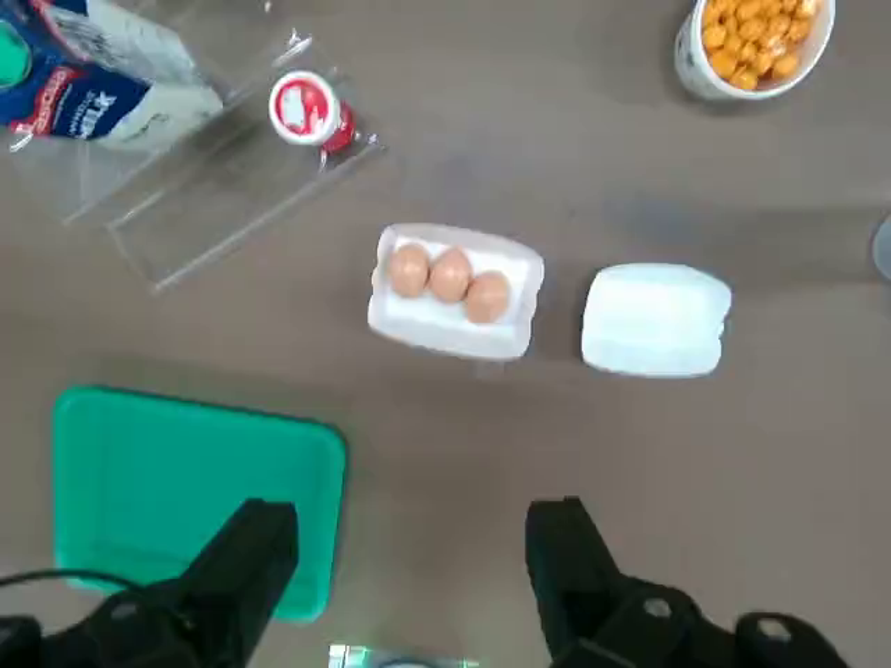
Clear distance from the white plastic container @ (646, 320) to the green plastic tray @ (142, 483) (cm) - 29 centimetres
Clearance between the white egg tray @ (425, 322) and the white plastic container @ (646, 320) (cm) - 5 centimetres
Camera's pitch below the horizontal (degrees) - 77 deg
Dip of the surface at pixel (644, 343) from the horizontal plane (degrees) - 7 deg
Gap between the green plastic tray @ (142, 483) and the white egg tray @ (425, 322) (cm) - 13 centimetres
